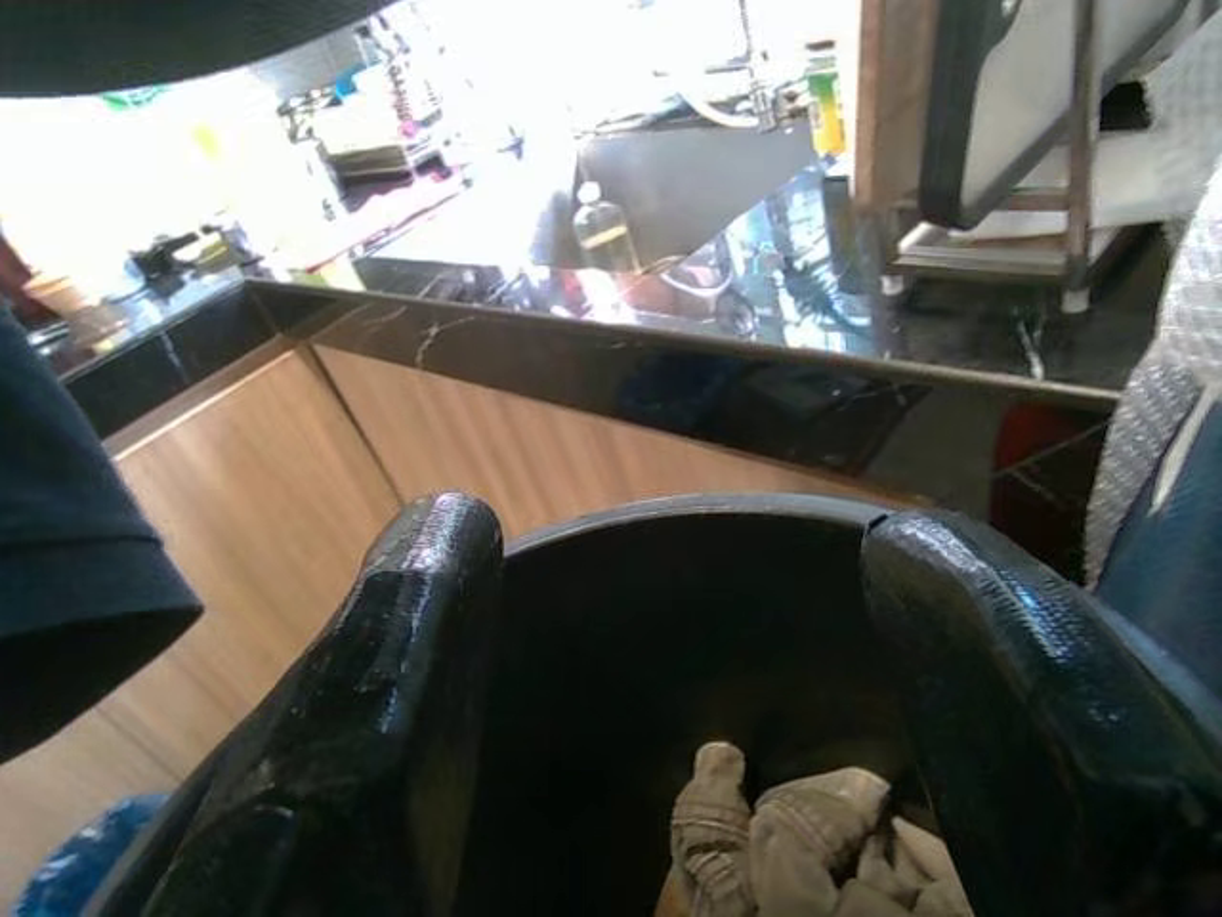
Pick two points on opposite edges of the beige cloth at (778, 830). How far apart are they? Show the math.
Real span: about 10.1 cm
Opposite edges: (671, 830), (925, 830)
Apparent span = 925 - 671 = 254 px
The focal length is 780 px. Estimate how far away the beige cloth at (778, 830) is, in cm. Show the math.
Depth = focal length * real span / apparent span = 780 * 10.1 / 254 = 31.0 cm
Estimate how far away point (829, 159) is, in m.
0.728
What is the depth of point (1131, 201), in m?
0.414
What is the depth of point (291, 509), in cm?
121.2
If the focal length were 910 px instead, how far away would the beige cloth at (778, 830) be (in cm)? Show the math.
Depth = focal length * real span / apparent span = 910 * 10.1 / 254 = 36.2 cm
